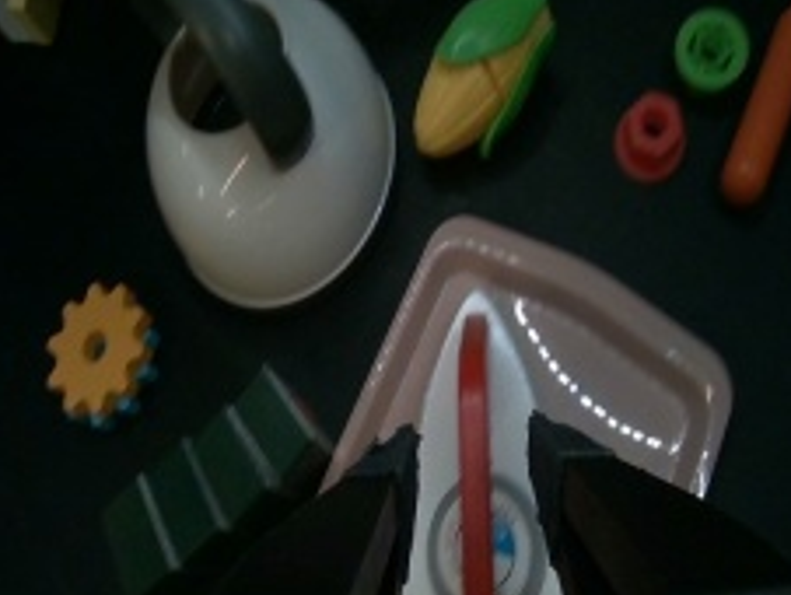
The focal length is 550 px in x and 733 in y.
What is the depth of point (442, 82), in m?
0.261
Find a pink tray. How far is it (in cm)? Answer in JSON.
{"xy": [645, 355], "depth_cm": 24.5}
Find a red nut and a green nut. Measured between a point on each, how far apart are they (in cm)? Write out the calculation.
Red nut: at (649, 134), depth ≈ 27.2 cm
Green nut: at (708, 47), depth ≈ 26.9 cm
Gap in the image plane ≈ 4.2 cm
Depth gap = 27.2 - 26.9 = 0.3 cm
Distance = √(gap in the image plane² + depth gap²) = √(4.2² + 0.3²) = 4.2 cm
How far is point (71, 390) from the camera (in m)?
0.272
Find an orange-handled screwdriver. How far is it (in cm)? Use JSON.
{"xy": [778, 75], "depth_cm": 25.7}
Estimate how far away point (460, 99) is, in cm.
26.0
